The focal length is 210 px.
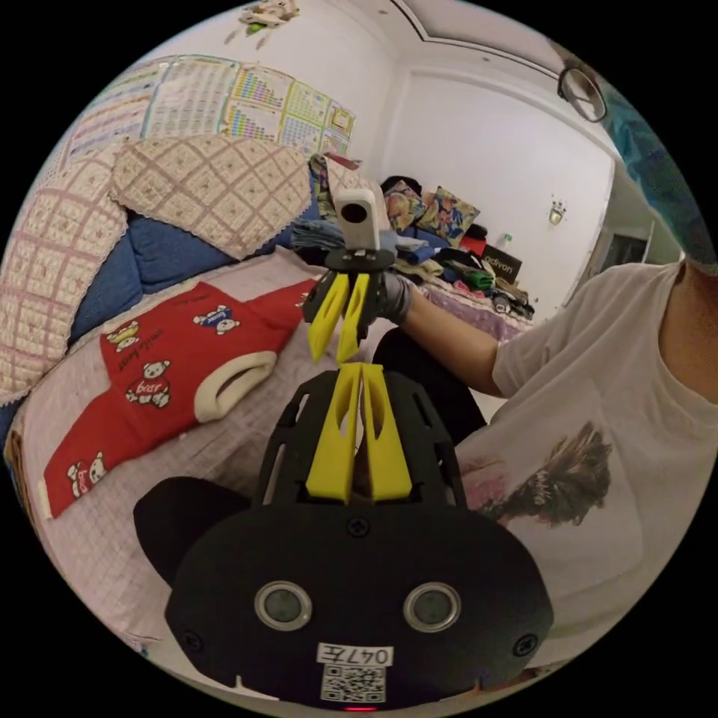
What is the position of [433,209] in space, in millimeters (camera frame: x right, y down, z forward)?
(798, -1690, 1867)

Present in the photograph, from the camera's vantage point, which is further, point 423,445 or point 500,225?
point 500,225

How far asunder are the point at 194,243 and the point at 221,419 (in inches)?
29.40

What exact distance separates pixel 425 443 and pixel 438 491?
2.0cm

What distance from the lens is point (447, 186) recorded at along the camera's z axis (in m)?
1.831

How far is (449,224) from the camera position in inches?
74.69

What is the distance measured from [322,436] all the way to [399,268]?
123.5 cm

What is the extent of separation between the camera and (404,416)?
3.41 inches

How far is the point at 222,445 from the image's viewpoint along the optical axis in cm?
30.0

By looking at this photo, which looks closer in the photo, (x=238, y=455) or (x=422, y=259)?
(x=238, y=455)

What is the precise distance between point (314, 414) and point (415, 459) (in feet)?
0.147

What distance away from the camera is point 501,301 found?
1.207 meters

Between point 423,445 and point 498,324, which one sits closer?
point 423,445

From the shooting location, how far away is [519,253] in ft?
6.247

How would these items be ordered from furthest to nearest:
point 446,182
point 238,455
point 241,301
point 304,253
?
point 446,182
point 304,253
point 241,301
point 238,455

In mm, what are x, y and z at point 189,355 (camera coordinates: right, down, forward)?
(-395, -19, 389)

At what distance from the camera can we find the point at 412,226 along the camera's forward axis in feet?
6.872

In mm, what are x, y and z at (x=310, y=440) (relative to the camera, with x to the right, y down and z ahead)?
(-19, 29, 76)

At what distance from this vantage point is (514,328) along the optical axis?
1142mm

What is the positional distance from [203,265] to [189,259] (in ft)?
0.249

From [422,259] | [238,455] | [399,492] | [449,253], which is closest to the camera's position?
[399,492]

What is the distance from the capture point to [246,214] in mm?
732

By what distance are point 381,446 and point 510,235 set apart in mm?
2931
